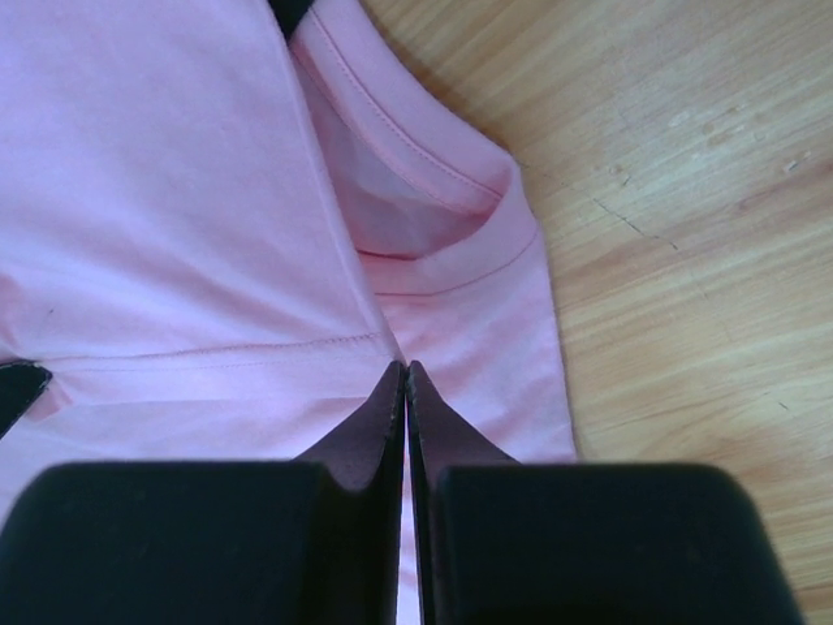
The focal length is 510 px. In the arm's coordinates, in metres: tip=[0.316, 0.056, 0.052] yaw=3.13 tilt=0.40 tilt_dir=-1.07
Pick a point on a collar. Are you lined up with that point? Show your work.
Collar: pixel (430, 163)
Going straight down, the gripper lands at: (427, 322)
Gap right in the image ≈ -0.001 m
Gap up in the image ≈ 0.055 m
Image right, in the arm's axes = (cos(yaw), sin(yaw)) = (cos(3.13), sin(3.13)) = (-1.000, 0.012)
Image up, in the arm's axes = (-sin(yaw), cos(yaw)) = (-0.012, -1.000)
Move = gap right × image right + gap up × image up = -0.001 × (-1.000, 0.012) + 0.055 × (-0.012, -1.000) = (0.000, -0.055) m
Goal = tip + move = (0.316, 0.056) + (0.000, -0.055) = (0.316, 0.001) m
Length of the move = √(0.000² + (-0.055)²) = 0.055 m
Lined up (within 0.02 m)? 0.055 ≥ 0.02, so no
